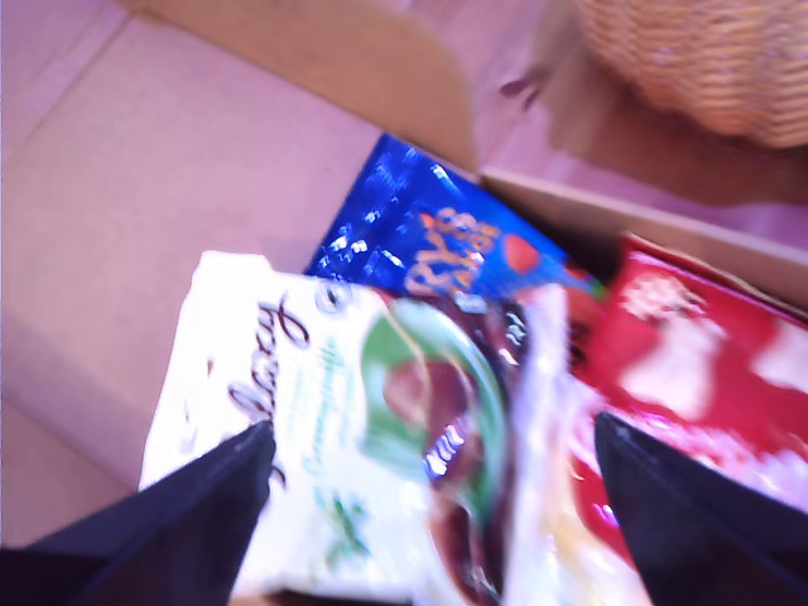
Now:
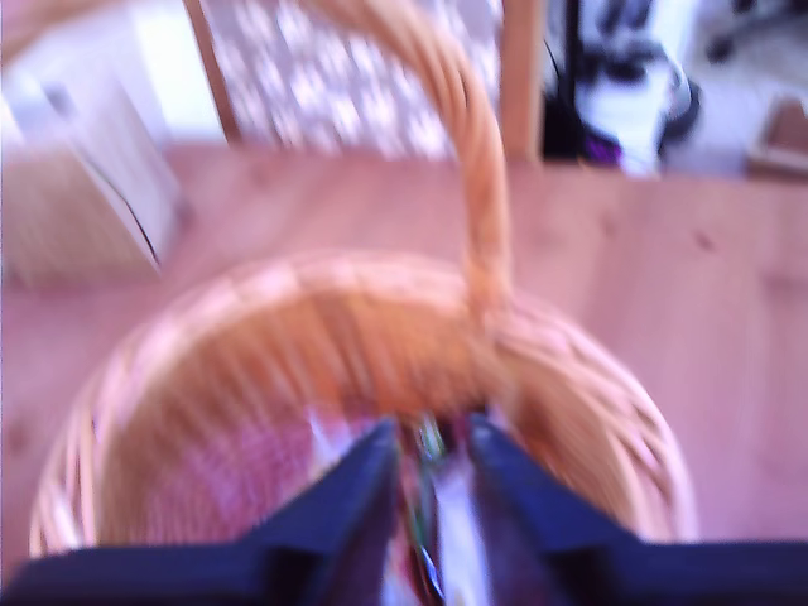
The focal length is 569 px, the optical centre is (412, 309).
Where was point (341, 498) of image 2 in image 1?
on the gripper
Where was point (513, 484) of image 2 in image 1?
on the gripper
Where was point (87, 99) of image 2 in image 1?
out of view
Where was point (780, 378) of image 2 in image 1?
out of view
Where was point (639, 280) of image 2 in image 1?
out of view
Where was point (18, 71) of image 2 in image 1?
out of view
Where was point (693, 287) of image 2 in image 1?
out of view
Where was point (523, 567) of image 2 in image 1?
on the gripper
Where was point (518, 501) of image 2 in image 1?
on the gripper
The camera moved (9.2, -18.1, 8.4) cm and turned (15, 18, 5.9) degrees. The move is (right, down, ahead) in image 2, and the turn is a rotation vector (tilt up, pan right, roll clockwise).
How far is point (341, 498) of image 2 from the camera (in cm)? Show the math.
In image 1: it moves with the camera, so can't triangulate
Depth by eye ≈ 9.3 cm
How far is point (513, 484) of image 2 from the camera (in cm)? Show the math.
In image 1: it moves with the camera, so can't triangulate
Depth by eye ≈ 9.6 cm
